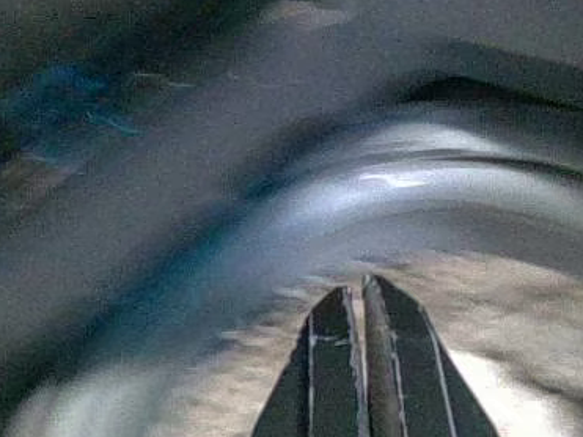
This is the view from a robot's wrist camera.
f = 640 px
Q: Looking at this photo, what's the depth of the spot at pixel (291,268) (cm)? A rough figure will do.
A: 46cm
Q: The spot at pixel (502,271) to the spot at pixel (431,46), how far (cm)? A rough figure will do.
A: 18cm
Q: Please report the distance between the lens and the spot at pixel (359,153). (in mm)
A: 413mm
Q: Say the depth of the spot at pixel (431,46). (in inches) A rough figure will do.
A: 14in
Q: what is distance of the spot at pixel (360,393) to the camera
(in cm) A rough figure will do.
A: 8cm
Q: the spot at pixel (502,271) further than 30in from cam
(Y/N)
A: N
